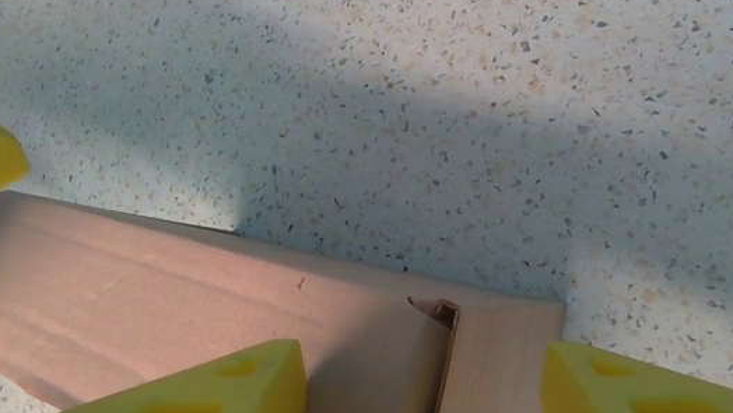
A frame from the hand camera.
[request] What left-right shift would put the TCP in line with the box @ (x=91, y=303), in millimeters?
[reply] Close to 79 mm to the left.
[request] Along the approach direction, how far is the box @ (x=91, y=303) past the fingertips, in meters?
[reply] Around 0.034 m forward.
